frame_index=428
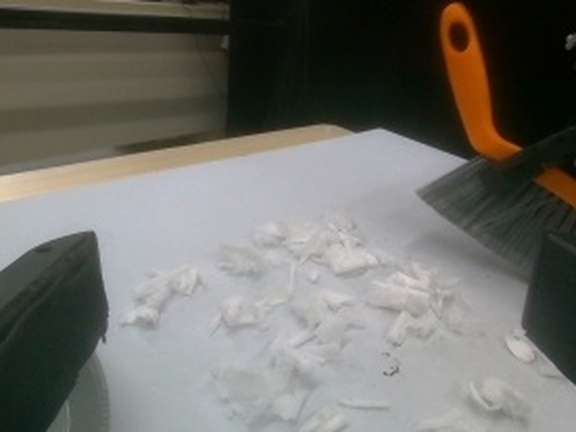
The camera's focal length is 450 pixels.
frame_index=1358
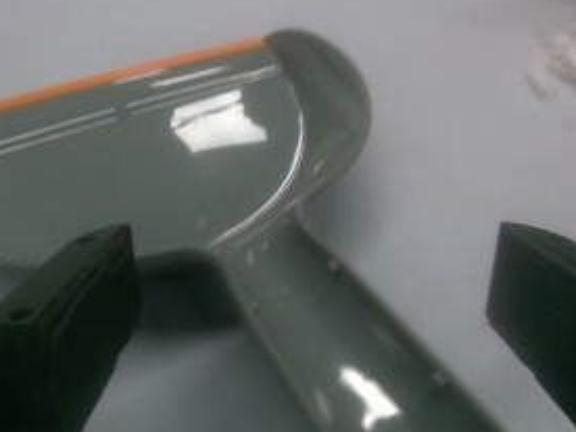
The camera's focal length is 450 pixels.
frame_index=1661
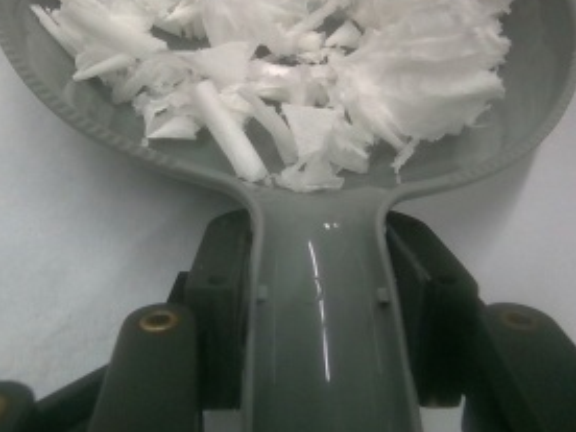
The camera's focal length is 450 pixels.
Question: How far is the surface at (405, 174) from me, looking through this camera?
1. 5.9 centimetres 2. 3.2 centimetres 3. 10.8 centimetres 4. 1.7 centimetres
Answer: 3

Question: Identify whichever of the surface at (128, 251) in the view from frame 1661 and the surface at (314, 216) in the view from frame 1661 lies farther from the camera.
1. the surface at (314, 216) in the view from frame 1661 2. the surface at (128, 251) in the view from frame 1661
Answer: 2

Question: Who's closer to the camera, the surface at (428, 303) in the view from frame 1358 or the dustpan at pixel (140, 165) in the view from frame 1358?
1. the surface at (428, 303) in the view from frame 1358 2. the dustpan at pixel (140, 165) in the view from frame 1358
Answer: 1

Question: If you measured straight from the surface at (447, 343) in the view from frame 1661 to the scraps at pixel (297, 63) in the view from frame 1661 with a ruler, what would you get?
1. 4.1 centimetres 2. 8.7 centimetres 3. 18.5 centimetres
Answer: 2

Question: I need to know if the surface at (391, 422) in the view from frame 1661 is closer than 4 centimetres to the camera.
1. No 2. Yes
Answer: 1

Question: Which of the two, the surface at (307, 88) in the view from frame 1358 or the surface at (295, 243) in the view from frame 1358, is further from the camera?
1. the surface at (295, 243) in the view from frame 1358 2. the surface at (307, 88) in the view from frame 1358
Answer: 2

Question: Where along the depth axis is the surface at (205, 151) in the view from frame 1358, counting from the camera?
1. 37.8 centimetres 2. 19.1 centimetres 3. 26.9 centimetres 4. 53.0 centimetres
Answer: 2

